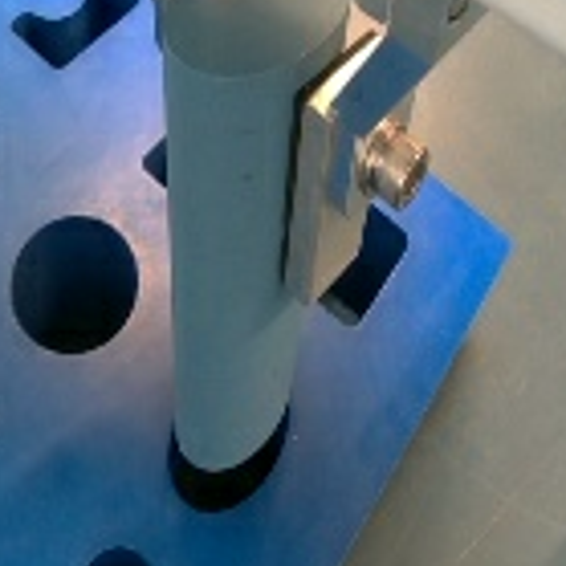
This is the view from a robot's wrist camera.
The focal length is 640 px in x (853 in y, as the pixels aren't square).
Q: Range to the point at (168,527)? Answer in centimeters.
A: About 18.1 cm from the camera.
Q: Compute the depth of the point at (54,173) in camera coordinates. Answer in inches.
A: Its depth is about 9.1 in.
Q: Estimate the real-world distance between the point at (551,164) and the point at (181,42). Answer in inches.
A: My estimate is 11.4 in.
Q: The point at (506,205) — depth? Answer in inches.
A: Approximately 13.1 in.
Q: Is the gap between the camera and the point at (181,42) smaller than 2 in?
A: No.
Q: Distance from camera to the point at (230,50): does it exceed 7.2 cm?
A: Yes.
